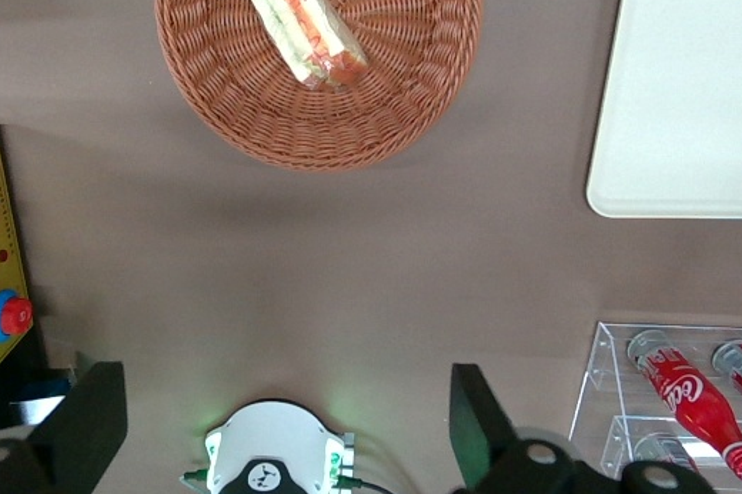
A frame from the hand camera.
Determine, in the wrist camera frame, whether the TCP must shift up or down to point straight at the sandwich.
up
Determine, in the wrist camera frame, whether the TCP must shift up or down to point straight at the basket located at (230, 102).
up
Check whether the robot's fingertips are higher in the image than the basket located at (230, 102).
no
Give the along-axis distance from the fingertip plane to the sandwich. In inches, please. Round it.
13
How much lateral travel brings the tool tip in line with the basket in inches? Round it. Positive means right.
-3
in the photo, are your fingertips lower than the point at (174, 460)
no
